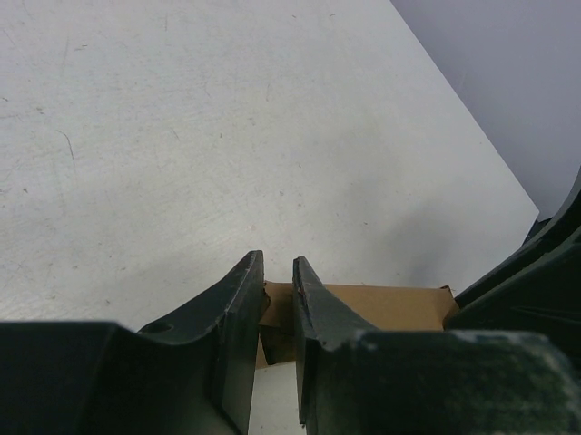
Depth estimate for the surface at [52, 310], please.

6.7 inches

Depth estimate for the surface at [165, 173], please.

9.2 inches

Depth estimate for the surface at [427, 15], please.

24.4 inches

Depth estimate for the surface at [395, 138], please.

16.1 inches

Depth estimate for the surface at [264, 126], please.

11.9 inches

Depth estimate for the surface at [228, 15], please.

13.3 inches

